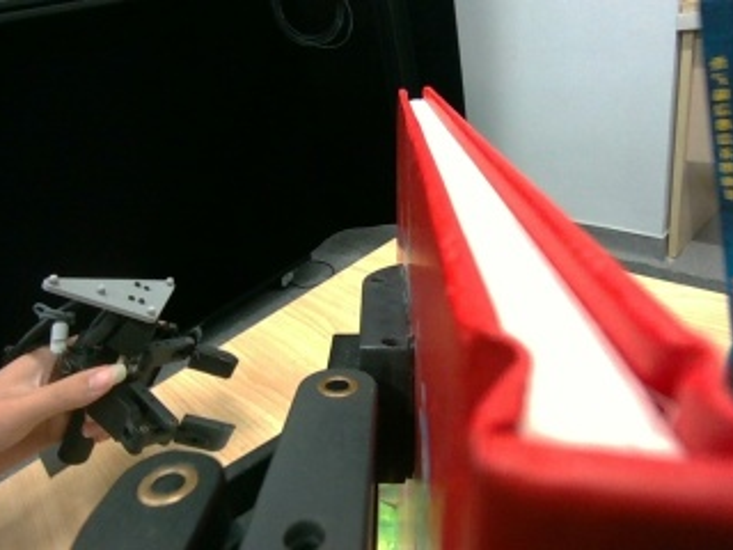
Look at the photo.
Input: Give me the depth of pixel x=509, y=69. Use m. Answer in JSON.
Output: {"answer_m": 1.630}
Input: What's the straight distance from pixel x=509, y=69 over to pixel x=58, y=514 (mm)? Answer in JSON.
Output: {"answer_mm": 1668}
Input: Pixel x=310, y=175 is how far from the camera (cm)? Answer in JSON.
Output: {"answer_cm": 174.2}
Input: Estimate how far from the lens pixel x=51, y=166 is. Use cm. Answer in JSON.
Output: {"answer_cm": 119.3}
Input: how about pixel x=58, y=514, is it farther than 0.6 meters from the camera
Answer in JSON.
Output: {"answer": false}
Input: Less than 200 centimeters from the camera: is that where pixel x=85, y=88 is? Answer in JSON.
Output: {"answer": true}
